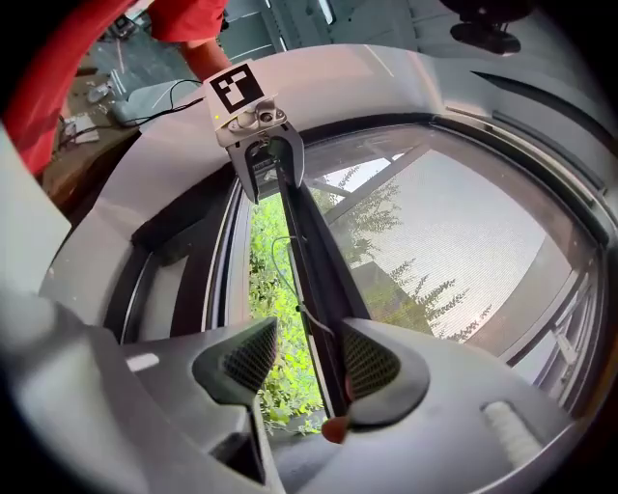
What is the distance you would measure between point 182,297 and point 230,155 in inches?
8.34

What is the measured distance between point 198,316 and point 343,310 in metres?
0.15

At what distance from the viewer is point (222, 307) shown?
15.3cm

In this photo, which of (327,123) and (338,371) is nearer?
(338,371)

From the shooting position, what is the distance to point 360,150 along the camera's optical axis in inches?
16.86

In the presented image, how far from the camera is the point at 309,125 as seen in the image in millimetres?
355

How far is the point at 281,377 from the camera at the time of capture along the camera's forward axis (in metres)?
0.37

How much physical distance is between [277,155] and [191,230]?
0.49 meters

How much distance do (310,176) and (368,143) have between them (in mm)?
224

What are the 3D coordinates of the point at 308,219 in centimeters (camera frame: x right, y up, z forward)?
(0.0, 2.9, 14.5)

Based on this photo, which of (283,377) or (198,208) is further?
(198,208)

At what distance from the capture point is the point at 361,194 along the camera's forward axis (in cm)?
53.6

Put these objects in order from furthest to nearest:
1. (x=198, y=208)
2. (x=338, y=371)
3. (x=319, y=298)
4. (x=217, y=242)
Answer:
(x=198, y=208), (x=217, y=242), (x=319, y=298), (x=338, y=371)

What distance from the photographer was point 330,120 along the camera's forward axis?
1.157ft

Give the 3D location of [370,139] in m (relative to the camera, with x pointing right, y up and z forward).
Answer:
(0.197, 0.351, 0.387)

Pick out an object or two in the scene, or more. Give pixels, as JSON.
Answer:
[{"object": "mesh", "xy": [463, 241]}]

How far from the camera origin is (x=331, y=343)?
0.09 m

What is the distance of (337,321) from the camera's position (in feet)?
0.32
